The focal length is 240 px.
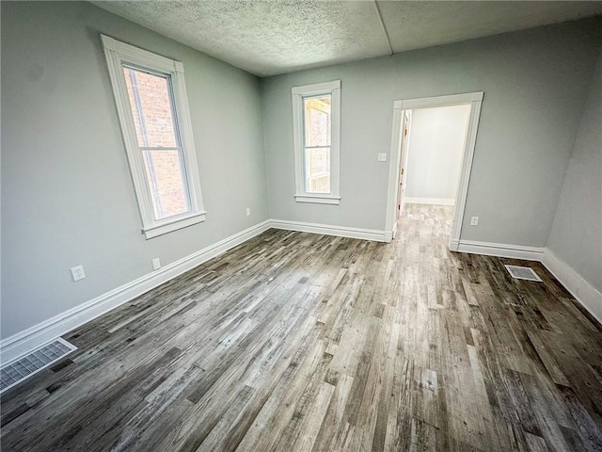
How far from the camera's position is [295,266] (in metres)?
3.07

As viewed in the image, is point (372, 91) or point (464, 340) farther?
point (372, 91)

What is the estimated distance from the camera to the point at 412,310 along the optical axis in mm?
2188

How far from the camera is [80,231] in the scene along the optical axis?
6.75 ft

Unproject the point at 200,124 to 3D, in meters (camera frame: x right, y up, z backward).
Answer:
(-1.29, 1.30, -3.06)

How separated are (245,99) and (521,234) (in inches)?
170

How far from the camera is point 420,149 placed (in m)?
6.04

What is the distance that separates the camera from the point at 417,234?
4.09 meters

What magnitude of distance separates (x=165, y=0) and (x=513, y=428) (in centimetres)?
371

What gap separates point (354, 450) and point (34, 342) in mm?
2439

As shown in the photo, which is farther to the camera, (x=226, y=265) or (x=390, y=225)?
(x=390, y=225)

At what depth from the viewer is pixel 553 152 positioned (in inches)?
108

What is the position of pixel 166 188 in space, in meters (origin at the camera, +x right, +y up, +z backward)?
(-1.60, 0.44, -2.81)

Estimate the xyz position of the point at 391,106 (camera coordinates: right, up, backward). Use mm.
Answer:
(1263, 1656, -3301)

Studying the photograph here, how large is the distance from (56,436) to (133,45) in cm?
302

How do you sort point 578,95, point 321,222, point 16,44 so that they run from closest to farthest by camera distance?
point 16,44, point 578,95, point 321,222

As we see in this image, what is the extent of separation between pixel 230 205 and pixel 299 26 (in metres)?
2.39

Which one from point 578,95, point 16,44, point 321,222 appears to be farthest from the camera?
point 321,222

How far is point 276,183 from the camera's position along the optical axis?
14.5ft

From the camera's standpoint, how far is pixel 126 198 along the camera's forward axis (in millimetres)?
2355

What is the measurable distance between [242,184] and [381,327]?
9.58ft

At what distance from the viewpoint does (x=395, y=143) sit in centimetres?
340

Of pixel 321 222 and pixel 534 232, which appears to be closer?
pixel 534 232
